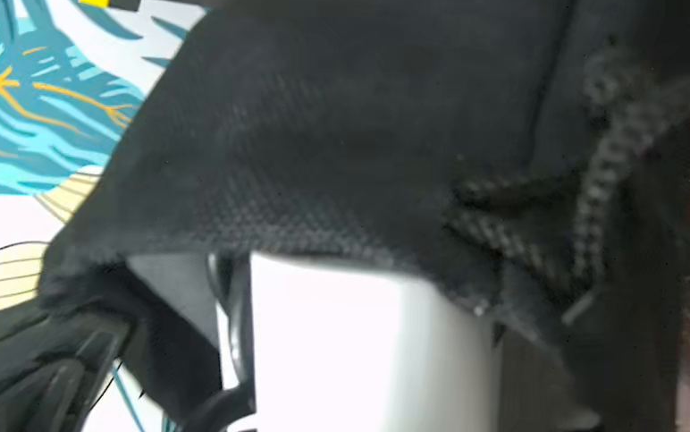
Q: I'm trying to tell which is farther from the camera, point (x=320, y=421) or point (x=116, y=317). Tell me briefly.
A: It would be point (x=116, y=317).
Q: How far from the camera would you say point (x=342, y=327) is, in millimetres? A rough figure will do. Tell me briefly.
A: The camera is 67 millimeters from point (x=342, y=327).
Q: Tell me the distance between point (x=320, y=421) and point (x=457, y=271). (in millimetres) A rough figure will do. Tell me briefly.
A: ~23 millimeters
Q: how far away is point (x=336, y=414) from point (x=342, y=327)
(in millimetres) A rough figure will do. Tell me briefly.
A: Approximately 10 millimeters.
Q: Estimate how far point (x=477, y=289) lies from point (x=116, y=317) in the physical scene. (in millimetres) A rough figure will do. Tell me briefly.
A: Close to 108 millimeters.
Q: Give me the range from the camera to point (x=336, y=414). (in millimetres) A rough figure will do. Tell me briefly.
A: It's roughly 69 millimeters from the lens.
